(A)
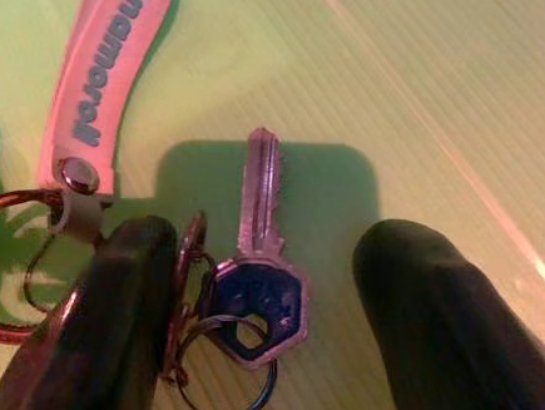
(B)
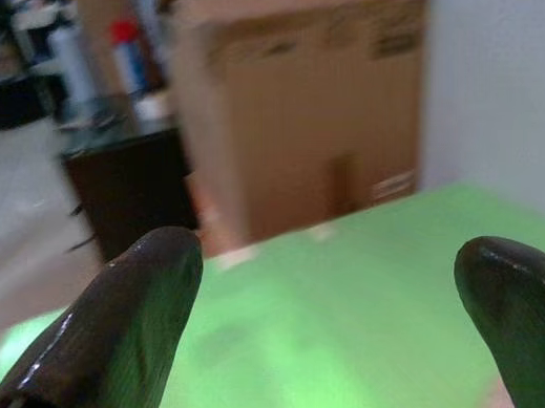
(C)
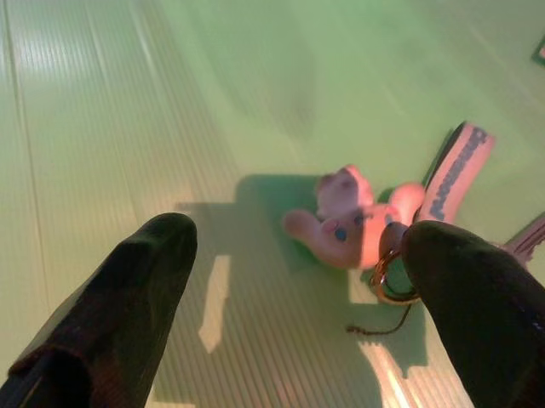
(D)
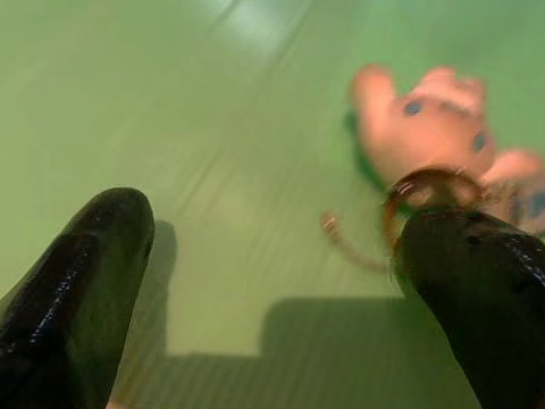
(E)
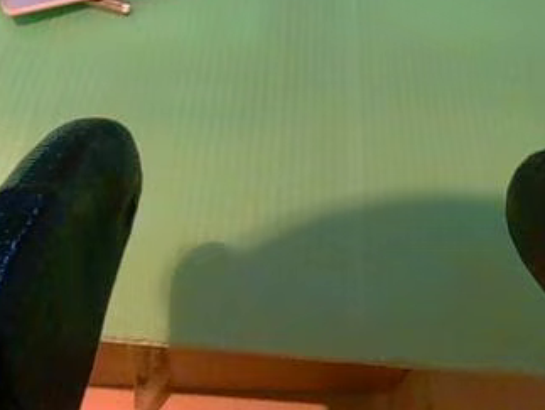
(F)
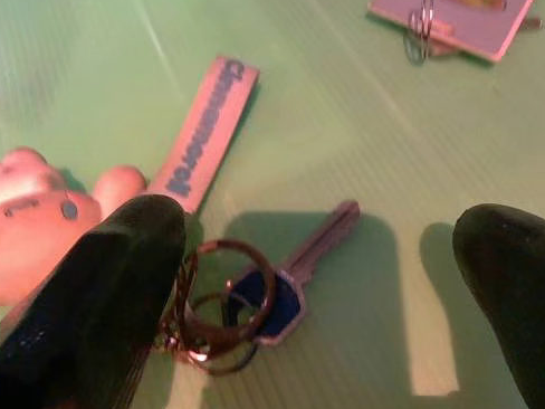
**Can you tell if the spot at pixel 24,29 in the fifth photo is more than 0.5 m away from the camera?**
No.

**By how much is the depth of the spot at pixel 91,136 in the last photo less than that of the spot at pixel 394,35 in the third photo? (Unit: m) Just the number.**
0.041

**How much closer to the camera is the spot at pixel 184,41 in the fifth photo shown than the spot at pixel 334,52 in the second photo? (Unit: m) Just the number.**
0.330

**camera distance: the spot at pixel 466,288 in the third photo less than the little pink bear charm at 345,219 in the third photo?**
Yes.

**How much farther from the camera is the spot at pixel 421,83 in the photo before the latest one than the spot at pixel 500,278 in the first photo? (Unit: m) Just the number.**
0.103

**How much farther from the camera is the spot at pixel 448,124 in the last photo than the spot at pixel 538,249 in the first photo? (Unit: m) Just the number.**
0.040

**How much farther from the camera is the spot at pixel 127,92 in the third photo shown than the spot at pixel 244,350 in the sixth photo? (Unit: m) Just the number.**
0.075

